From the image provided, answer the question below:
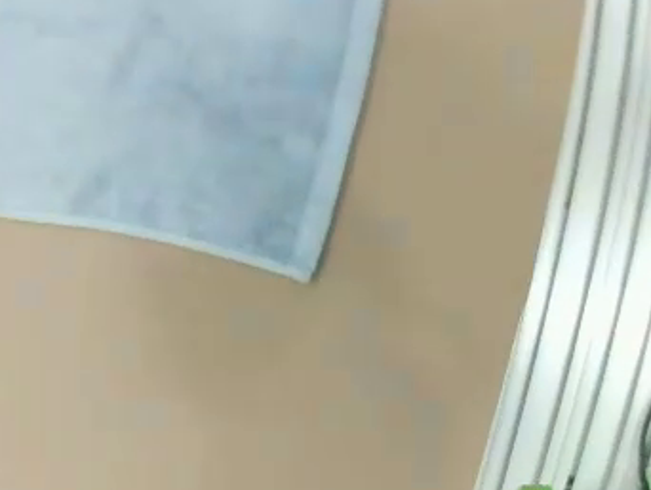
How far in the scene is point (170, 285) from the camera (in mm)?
487

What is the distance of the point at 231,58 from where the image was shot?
0.48m

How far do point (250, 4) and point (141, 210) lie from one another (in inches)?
6.60

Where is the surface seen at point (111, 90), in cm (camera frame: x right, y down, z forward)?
(-16.1, -12.0, 50.1)

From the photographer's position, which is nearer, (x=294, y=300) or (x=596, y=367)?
(x=294, y=300)

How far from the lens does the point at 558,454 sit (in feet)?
1.79

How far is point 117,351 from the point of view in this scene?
50.0cm

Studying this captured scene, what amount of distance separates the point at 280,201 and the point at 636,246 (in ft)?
0.97

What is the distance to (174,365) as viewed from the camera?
487 millimetres

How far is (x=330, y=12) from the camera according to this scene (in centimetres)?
45.7

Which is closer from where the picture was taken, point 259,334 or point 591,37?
point 259,334

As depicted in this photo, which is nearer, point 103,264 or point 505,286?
point 505,286

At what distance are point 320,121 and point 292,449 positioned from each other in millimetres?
224

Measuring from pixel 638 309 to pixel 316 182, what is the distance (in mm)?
288

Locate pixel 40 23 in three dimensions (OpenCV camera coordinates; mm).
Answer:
(-233, -187, 521)

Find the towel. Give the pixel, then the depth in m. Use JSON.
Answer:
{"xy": [177, 42], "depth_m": 0.486}

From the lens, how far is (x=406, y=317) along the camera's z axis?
443 millimetres

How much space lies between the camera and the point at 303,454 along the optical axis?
1.512 ft
